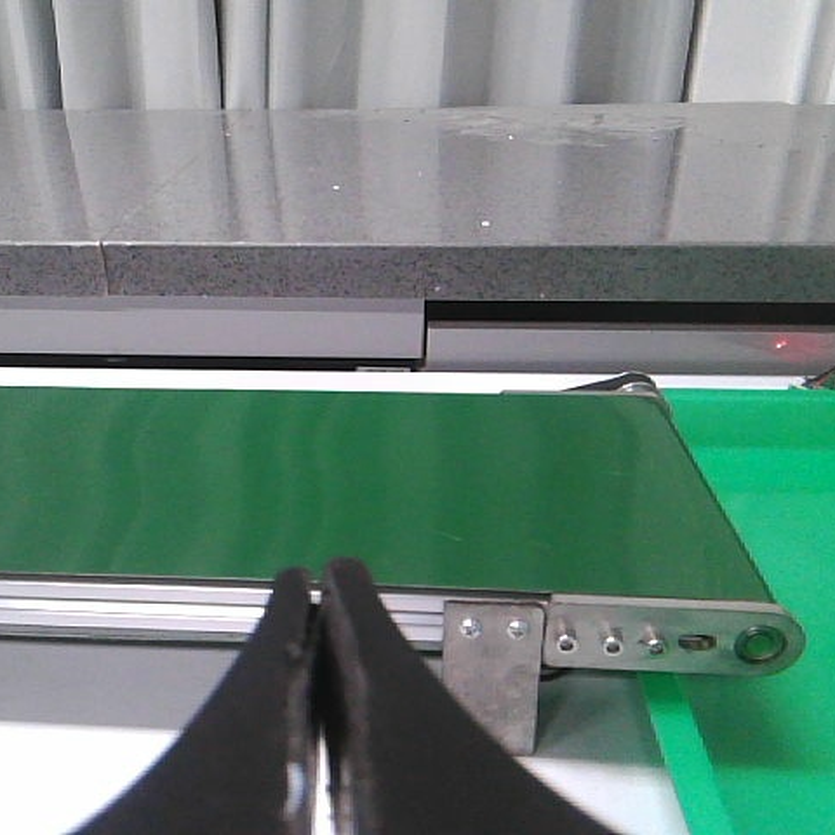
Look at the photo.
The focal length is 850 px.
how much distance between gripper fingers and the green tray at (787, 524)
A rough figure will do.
40 centimeters
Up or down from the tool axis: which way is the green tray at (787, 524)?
down
